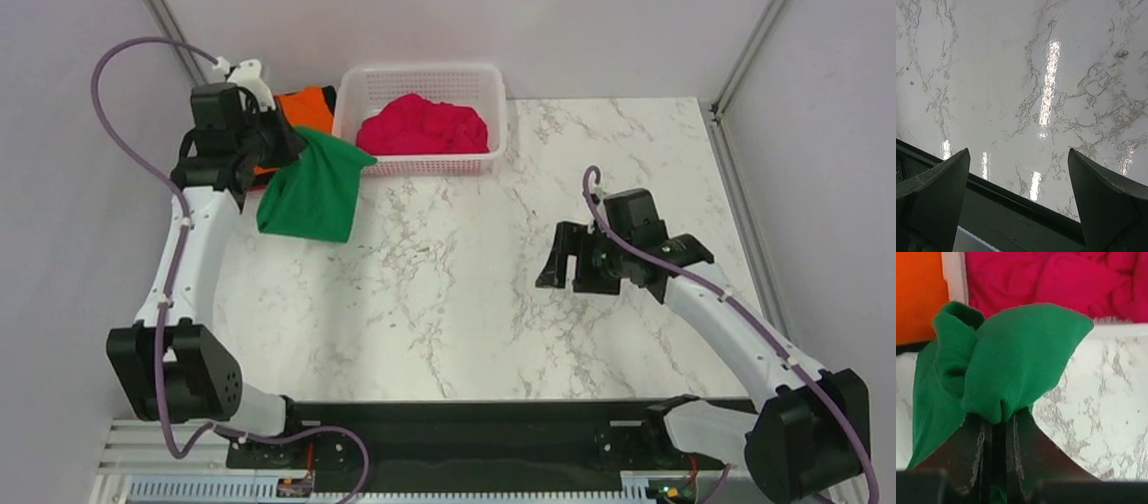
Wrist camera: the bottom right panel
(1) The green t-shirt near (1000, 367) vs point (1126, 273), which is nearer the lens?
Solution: The green t-shirt near (1000, 367).
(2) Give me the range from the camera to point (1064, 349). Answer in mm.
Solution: ~152 millimetres.
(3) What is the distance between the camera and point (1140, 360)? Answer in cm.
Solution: ~52 centimetres.
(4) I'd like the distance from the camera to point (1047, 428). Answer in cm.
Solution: ~46 centimetres.
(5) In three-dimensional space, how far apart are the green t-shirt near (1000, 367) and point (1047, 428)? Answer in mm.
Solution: ~343 millimetres.
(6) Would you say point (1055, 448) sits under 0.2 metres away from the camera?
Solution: Yes.
